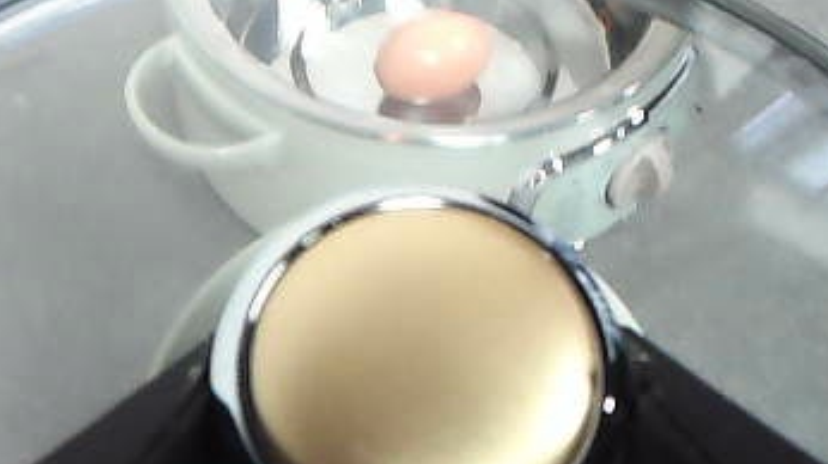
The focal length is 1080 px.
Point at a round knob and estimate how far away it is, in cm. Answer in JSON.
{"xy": [427, 355], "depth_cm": 10.6}
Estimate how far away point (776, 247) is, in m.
0.528
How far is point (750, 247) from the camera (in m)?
0.527
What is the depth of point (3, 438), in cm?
46.2
